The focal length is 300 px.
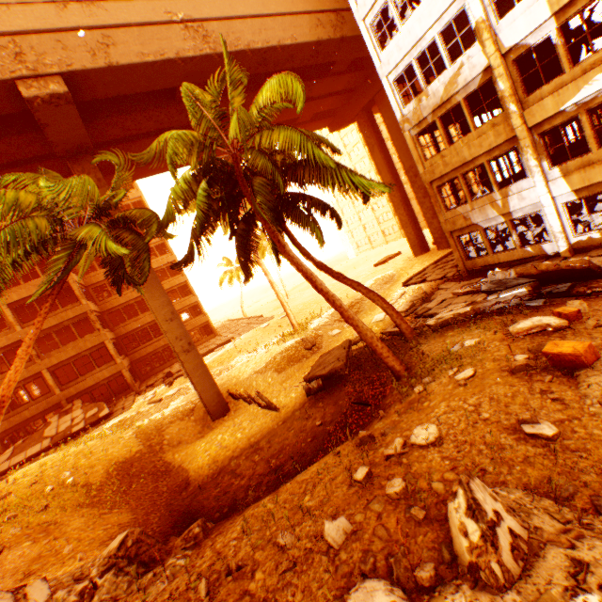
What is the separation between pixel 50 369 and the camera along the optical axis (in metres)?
25.4

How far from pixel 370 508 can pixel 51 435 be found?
27337mm

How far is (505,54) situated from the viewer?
11875 millimetres

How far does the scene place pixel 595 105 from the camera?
34.8 feet

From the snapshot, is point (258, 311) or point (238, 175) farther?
point (258, 311)

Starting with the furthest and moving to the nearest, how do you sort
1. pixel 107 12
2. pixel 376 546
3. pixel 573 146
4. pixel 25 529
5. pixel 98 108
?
pixel 573 146 > pixel 98 108 > pixel 107 12 > pixel 25 529 > pixel 376 546

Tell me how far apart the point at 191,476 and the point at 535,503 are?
13535 millimetres

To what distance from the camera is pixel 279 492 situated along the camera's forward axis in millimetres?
6332

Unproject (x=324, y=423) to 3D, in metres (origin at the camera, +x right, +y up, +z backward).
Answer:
(0.89, -4.56, -11.17)

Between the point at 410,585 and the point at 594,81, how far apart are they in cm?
1543

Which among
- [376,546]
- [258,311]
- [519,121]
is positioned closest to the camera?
[376,546]

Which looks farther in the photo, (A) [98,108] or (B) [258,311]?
(B) [258,311]

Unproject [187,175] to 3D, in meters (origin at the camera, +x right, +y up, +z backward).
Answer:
(-4.11, 4.55, -10.91)

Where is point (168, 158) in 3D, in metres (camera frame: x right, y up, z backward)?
(-3.81, 4.11, -8.68)

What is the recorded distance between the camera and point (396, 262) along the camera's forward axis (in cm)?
3372

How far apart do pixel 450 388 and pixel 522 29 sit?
44.5 ft

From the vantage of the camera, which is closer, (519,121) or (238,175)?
(238,175)

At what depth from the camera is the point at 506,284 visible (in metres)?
10.8

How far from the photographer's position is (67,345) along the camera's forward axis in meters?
26.0

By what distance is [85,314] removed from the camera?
87.7 ft

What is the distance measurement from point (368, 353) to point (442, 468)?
9409mm

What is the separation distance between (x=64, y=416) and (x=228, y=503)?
22283 millimetres

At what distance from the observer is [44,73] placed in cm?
1243
